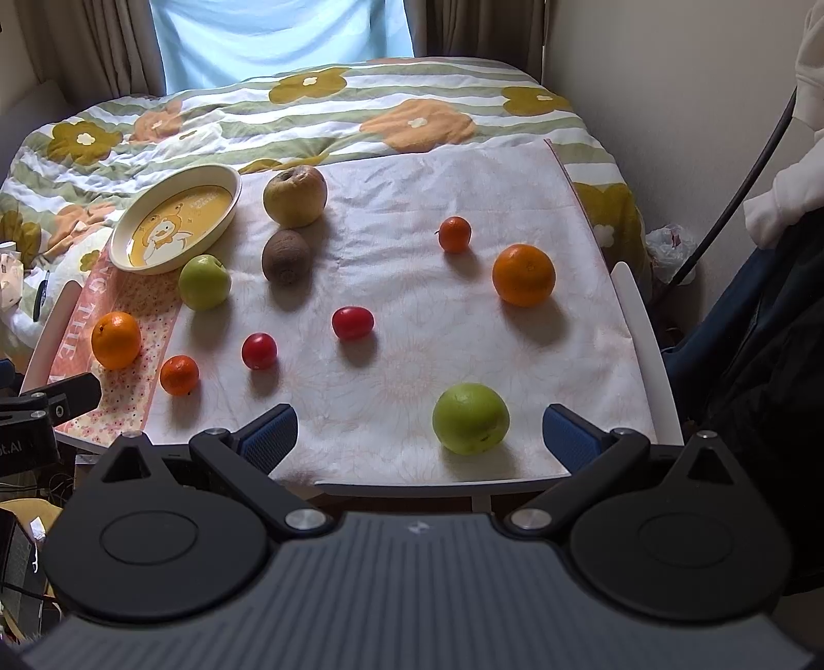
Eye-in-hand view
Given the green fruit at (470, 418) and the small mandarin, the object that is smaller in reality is the small mandarin.
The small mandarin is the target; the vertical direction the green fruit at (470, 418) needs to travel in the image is up.
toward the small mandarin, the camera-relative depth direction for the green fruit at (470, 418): farther
